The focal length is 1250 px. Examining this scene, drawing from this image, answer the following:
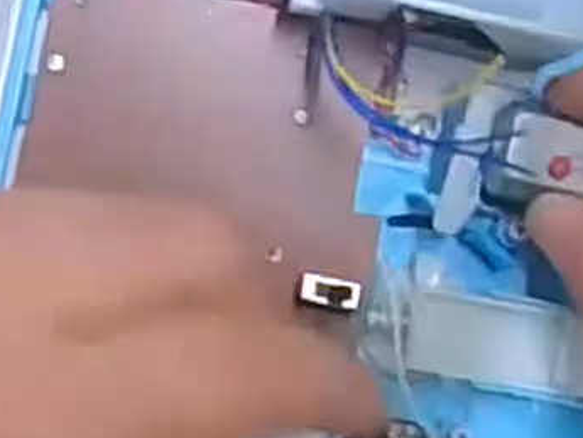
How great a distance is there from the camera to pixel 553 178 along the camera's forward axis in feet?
0.81

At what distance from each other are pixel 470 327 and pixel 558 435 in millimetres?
30

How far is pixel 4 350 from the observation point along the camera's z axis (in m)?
0.17

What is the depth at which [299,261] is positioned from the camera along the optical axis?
25.6 cm

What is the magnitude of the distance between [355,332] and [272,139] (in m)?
0.04

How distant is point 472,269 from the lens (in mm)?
266

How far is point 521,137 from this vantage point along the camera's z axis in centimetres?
24.9

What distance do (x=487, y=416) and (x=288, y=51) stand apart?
86 millimetres

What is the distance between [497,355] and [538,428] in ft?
0.06

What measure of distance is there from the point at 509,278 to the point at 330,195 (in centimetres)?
4.3

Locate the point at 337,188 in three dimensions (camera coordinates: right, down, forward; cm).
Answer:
(0.9, -0.6, 25.8)

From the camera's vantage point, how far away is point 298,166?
0.26 metres

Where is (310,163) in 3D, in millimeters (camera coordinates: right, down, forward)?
(4, -12, 259)

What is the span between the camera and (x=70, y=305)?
0.580 ft

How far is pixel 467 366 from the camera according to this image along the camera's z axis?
0.26m

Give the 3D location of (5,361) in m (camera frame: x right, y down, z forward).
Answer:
(-0.038, 0.019, 0.167)

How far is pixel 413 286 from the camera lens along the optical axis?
261mm
